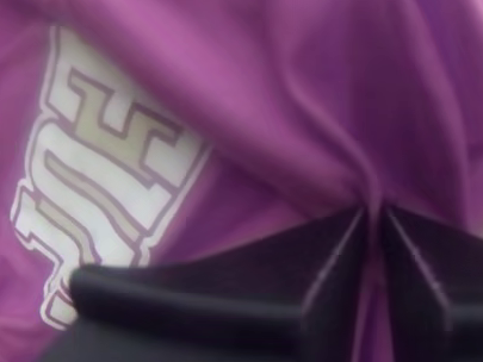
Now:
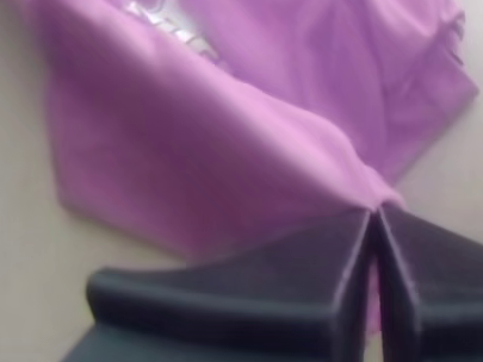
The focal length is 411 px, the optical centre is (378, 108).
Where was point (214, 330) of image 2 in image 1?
on the gripper
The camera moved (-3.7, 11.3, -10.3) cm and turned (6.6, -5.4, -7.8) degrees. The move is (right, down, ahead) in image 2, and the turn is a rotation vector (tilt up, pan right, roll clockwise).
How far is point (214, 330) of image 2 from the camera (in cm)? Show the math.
In image 1: it moves with the camera, so can't triangulate
Estimated depth ~ 3.8 cm
